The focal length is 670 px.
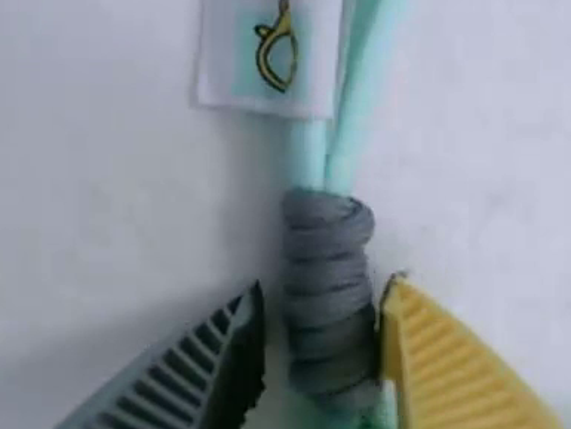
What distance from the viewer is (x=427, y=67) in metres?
0.138

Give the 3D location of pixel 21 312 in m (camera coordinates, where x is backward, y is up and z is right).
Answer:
(-0.124, -0.018, -0.048)

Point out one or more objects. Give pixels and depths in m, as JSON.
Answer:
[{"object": "white tag", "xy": [272, 23], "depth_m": 0.129}]

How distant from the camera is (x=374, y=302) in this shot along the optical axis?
0.139 metres

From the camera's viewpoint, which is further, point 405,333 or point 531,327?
point 531,327

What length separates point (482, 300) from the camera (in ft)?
0.477

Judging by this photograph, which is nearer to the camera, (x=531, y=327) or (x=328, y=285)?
(x=328, y=285)

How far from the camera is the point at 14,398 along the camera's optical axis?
125 millimetres

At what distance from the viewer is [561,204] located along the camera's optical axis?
14.7 centimetres

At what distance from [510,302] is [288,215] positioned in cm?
5.7

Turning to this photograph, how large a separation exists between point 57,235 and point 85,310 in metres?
0.015

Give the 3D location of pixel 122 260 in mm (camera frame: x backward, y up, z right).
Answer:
(-126, -9, -30)

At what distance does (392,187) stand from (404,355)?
1.75 inches

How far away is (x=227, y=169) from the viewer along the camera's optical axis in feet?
0.424

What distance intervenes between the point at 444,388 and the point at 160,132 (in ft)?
0.222

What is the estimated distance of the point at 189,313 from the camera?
130 mm

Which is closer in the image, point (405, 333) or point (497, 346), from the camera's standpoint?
point (405, 333)

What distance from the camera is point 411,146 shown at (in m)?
0.139
